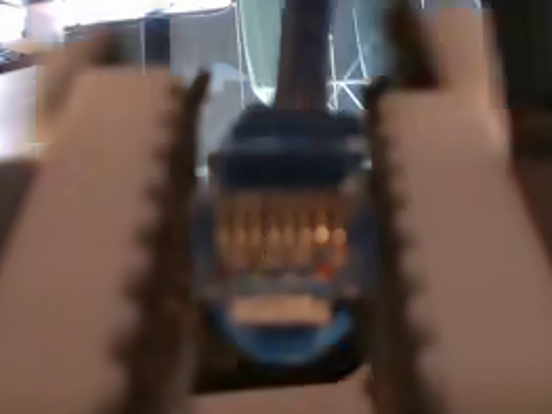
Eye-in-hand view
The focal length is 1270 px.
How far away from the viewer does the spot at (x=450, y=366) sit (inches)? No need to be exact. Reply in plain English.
Looks like 3 in.

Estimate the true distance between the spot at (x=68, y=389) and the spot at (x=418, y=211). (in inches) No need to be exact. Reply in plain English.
It comes to 1 in.

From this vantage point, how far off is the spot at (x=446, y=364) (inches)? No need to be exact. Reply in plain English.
3 in from the camera.

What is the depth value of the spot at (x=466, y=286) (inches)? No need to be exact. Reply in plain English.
Roughly 3 in from the viewpoint.

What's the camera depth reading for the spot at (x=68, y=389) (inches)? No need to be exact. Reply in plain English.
Somewhere near 3 in.

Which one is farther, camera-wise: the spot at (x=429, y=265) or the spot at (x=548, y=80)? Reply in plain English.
The spot at (x=548, y=80) is farther.

